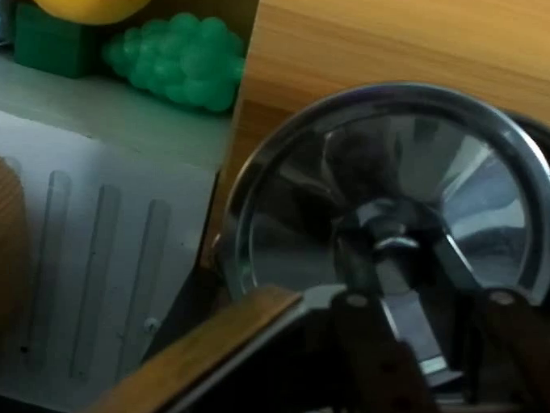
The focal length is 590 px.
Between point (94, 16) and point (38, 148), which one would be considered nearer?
point (38, 148)

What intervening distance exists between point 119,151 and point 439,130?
11.0cm

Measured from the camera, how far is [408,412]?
8.8 centimetres

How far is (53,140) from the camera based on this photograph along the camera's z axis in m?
0.213

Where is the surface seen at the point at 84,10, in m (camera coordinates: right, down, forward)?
(-0.079, -0.082, 0.254)

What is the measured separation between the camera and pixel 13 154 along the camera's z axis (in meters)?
0.216

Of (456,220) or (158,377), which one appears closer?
(158,377)

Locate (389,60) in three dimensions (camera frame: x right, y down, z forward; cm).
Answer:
(3.8, -4.8, 19.4)

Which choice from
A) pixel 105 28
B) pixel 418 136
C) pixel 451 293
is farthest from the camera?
pixel 105 28

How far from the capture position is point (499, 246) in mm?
176

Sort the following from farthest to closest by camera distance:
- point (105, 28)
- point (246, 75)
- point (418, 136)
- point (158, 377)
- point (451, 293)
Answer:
point (105, 28) > point (246, 75) > point (418, 136) > point (451, 293) > point (158, 377)

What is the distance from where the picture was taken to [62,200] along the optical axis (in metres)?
0.219

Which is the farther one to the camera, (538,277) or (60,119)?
(60,119)

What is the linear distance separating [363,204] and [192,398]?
9.4 centimetres

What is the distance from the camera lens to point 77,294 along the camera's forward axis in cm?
23.0

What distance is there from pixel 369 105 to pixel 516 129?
0.140 feet

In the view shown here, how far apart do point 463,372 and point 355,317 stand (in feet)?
0.119

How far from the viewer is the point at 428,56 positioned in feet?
0.632

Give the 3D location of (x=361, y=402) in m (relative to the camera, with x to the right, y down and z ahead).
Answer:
(0.014, 0.032, 0.094)

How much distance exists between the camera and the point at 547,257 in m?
0.174

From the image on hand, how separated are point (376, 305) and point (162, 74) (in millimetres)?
181

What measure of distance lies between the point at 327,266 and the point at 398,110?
51 millimetres

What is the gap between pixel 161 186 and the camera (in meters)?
0.213
